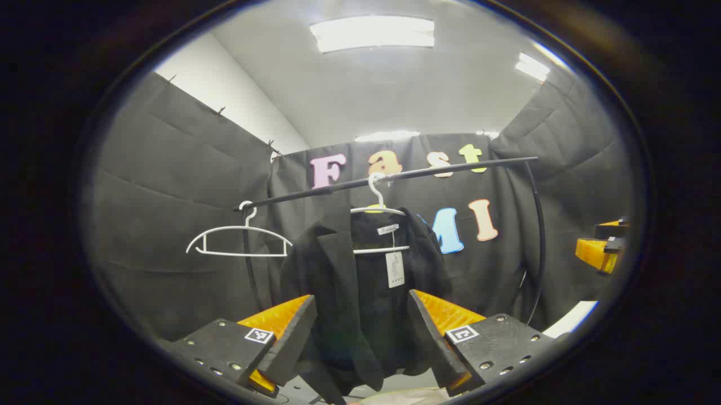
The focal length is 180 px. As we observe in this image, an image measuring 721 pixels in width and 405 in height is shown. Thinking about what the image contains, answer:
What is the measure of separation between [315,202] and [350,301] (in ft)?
3.365

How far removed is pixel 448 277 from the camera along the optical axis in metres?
0.337

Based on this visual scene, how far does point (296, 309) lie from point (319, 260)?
0.555 feet

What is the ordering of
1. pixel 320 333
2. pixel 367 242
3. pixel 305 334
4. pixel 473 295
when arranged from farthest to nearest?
pixel 473 295
pixel 367 242
pixel 320 333
pixel 305 334

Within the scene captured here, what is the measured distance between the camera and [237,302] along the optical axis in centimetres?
71.8

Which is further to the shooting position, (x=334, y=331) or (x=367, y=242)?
(x=367, y=242)

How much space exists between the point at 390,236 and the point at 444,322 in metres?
0.332

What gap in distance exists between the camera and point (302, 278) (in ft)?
0.890

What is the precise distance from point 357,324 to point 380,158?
1.195 meters

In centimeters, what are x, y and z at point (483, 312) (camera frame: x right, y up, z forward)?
(71.5, -70.7, 66.8)

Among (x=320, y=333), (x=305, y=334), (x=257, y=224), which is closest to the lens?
(x=305, y=334)

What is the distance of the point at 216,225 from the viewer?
765 mm

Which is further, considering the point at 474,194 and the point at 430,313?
the point at 474,194

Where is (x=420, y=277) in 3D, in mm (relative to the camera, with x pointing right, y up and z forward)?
(138, -187, 363)

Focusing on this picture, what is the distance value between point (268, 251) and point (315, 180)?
2.194 ft

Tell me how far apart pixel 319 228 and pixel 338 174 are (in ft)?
3.362

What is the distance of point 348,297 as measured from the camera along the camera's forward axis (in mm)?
231

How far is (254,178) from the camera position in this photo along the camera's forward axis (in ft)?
3.861

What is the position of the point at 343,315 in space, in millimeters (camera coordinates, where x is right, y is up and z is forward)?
(-26, -203, 239)

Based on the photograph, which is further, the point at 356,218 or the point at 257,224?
the point at 257,224

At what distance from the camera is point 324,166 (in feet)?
4.331

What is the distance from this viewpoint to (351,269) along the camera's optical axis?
0.241 m

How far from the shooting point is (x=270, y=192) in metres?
1.286
